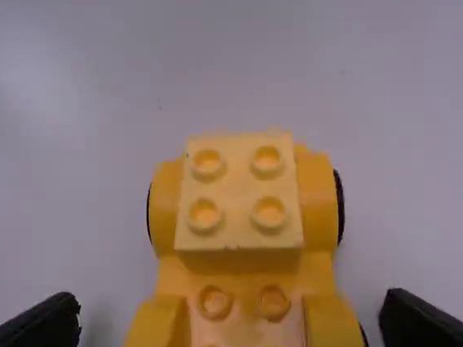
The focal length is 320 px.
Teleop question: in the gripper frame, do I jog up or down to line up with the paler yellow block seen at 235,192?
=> Up.
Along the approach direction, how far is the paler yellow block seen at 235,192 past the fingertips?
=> 0.7 centimetres.
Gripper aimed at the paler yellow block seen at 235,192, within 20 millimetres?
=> No.
